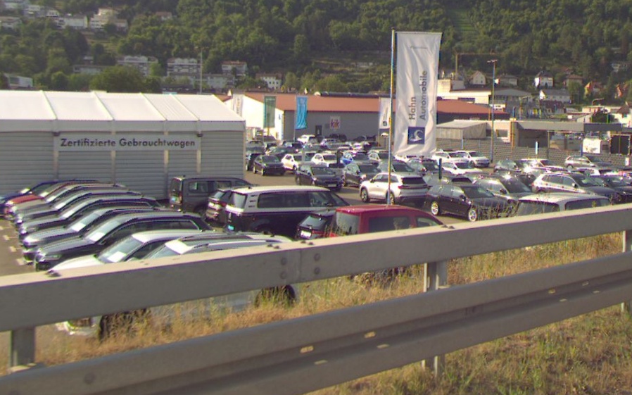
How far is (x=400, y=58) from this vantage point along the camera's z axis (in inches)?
903

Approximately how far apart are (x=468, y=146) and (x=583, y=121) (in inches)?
533

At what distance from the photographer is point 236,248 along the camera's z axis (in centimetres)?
1391

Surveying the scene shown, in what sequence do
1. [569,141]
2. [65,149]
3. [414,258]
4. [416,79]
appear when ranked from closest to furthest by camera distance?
[414,258] → [416,79] → [65,149] → [569,141]

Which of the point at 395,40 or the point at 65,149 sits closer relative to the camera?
the point at 395,40

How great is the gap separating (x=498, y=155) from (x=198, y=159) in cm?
4509

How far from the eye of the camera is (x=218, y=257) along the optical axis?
13.9 m

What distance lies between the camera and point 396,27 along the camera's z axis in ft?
74.9

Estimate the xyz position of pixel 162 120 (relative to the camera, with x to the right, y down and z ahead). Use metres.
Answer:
(-7.49, -3.75, 35.43)

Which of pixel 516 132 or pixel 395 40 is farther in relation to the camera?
pixel 516 132

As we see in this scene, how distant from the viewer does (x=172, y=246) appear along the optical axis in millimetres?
14018

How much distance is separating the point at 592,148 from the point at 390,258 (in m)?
56.4

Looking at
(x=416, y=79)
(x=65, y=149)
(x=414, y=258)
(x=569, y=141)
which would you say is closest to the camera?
(x=414, y=258)

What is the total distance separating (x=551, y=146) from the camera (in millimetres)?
73887

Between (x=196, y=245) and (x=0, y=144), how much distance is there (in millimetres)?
22079

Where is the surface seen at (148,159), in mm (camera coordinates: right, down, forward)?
(-8128, -1860, 35375)

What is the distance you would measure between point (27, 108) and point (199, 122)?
7.90 metres

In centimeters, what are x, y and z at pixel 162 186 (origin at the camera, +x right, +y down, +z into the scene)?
(-752, -56, 3583)

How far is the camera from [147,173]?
35.4 meters

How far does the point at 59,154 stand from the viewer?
33.5 m

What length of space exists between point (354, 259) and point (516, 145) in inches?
2523

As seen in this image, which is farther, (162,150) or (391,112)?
(162,150)

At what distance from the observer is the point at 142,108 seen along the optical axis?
37.0 m
